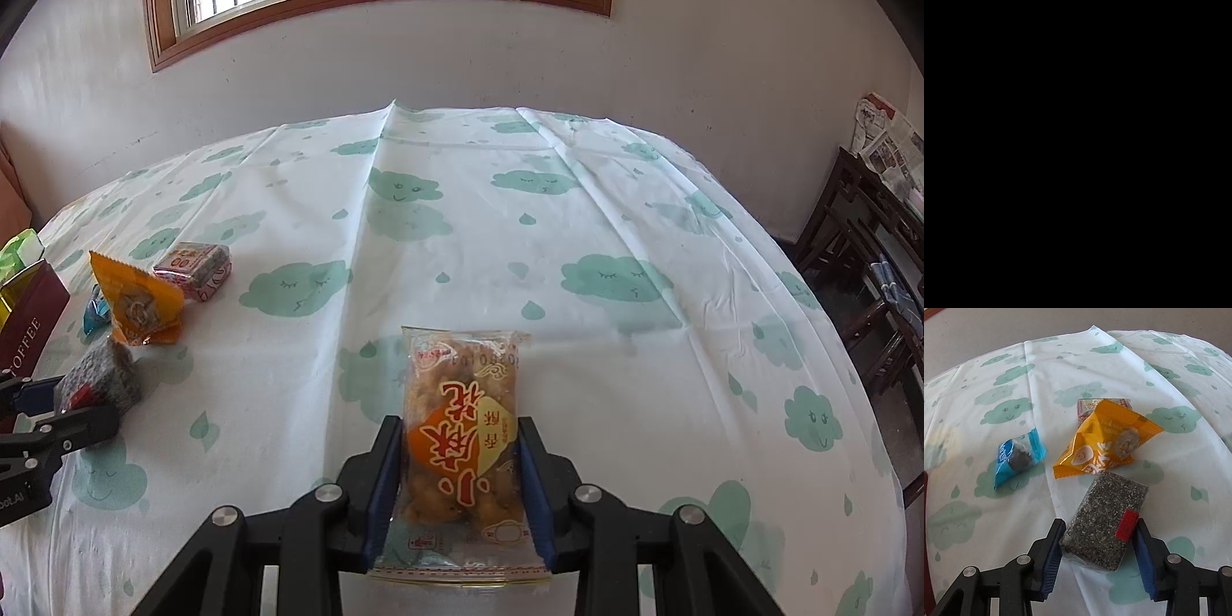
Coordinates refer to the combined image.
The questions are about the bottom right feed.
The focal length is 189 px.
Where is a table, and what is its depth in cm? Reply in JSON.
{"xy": [1207, 414], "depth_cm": 20.5}
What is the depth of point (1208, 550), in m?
0.120
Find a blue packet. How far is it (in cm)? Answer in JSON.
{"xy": [1019, 457], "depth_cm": 13.7}
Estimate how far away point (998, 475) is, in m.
0.135
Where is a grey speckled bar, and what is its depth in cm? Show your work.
Location: (1105, 520)
Opposite edges: (1077, 509), (1133, 532)
Apparent span = √((1133 − 1077)² + (532 − 509)²) = 61 px
Physical span ≈ 3.5 cm
Distance from the camera = focal length × physical span ÷ apparent span = 189 × 3.5 ÷ 61 = 10.8 cm
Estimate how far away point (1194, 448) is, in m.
0.173
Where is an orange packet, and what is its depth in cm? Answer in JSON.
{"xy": [1105, 448], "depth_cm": 12.6}
